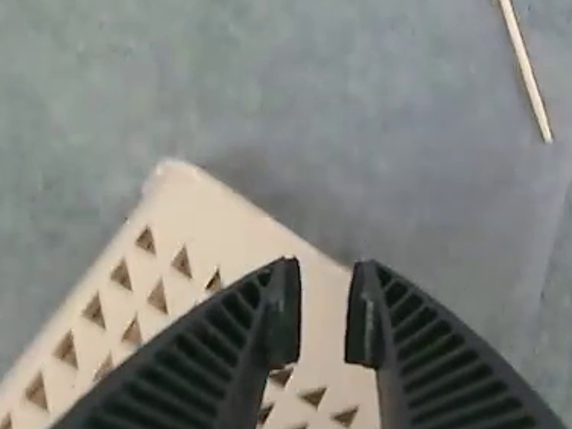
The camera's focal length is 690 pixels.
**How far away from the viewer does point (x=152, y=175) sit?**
342 millimetres.

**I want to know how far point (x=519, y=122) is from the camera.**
408 millimetres.

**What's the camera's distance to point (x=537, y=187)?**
404 millimetres.

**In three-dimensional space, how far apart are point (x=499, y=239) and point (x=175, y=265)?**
199 millimetres.

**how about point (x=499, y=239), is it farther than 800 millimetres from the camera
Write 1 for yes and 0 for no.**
0

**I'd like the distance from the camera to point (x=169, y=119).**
348 millimetres.

